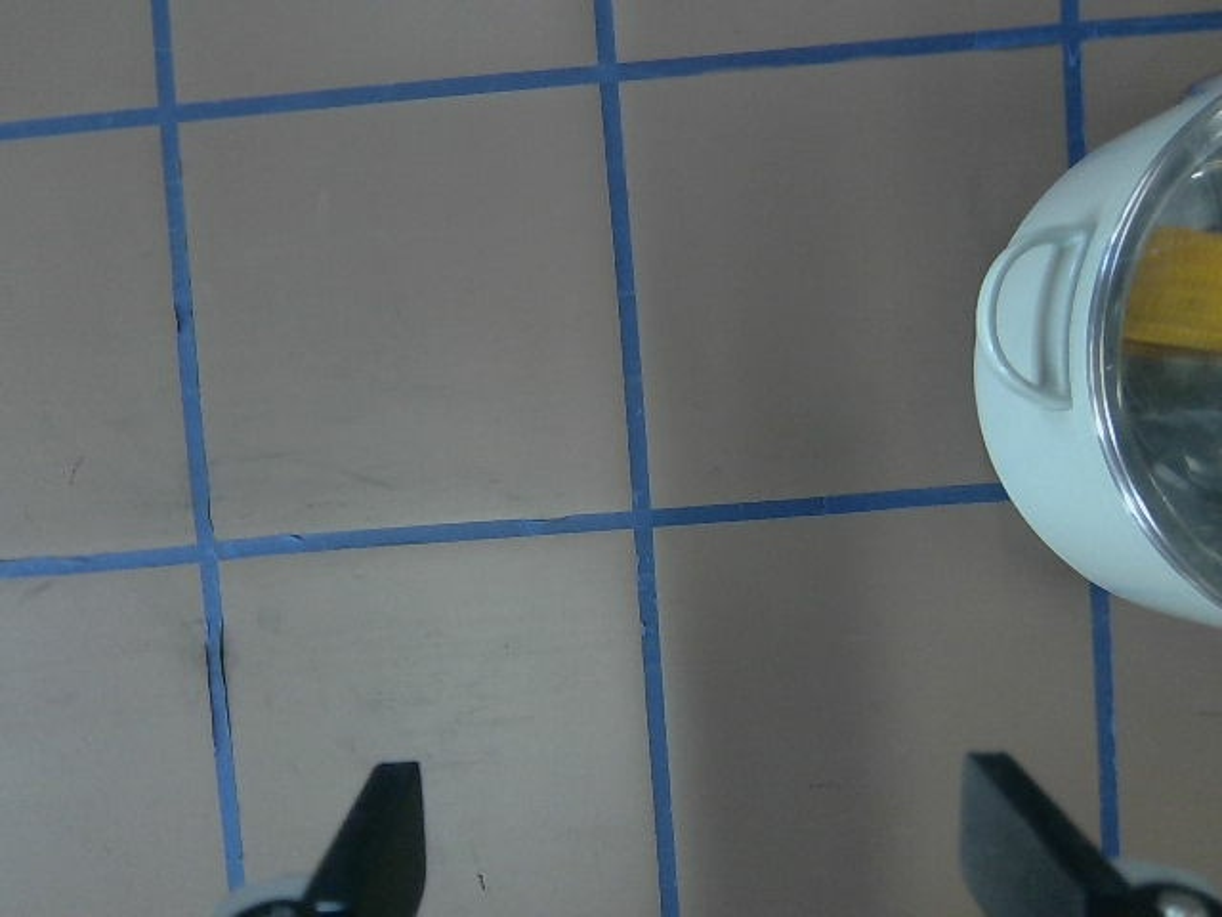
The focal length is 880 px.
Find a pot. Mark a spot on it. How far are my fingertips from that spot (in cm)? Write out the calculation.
Where the fingertips would meet: at (684, 778), depth ≈ 16.0 cm
Pot: at (1100, 297), depth ≈ 33.3 cm
Ahead = object depth - fingertip depth = 33.3 - 16.0 = 17.3 cm
Right of the fingertips ≈ 17.0 cm
Down from the fingertips ≈ -11.9 cm
Total distance = √(ahead² + right² + down²) = √(17.3² + 17.0² + (-11.9)²) = 27.0 cm
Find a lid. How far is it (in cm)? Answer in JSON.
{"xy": [1156, 333], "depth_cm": 38.6}
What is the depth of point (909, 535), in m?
0.47
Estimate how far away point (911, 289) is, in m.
0.47
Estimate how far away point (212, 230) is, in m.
0.48
